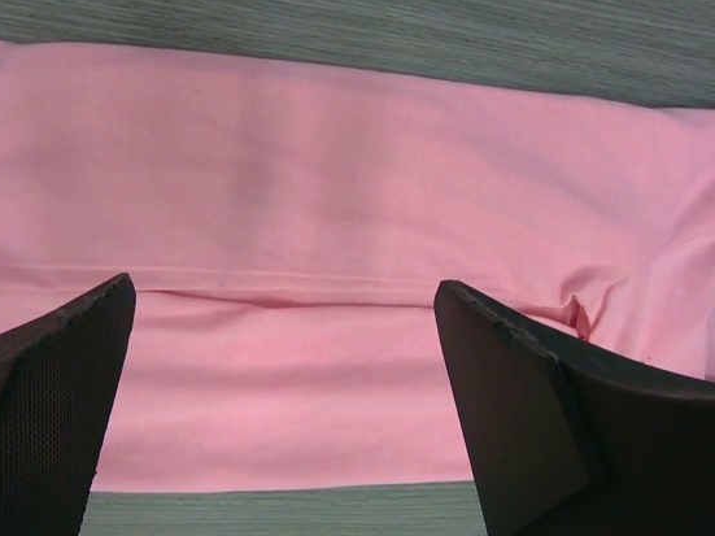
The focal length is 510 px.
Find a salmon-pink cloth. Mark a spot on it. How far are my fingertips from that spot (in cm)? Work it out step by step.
Where the fingertips would meet: pixel (289, 289), depth ≈ 14.9 cm
Salmon-pink cloth: pixel (287, 208), depth ≈ 24.7 cm
Forward = object depth - fingertip depth = 24.7 - 14.9 = 9.8 cm
Right of the fingertips ≈ -0.3 cm
Down from the fingertips ≈ -2.7 cm
Distance = sqrt(forward^2 + right^2 + down^2) = sqrt(9.8^2 + (-0.3)^2 + (-2.7)^2) = 10.2 cm
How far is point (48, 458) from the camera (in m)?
0.10
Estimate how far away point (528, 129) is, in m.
0.26
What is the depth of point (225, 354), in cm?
25.6
